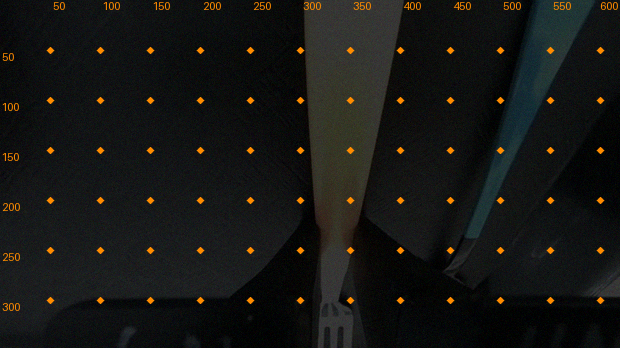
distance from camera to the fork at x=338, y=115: 71 millimeters
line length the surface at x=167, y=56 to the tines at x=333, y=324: 111 millimeters
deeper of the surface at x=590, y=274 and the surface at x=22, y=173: The surface at x=590, y=274
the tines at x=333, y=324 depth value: 126 millimeters
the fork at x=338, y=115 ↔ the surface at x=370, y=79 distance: 10 millimeters
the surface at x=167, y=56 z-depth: 71 millimeters
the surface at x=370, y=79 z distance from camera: 66 millimeters
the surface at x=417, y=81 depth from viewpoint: 76 millimeters
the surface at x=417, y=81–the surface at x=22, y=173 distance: 113 millimeters
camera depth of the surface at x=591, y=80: 76 millimeters
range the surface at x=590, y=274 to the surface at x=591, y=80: 84 millimeters
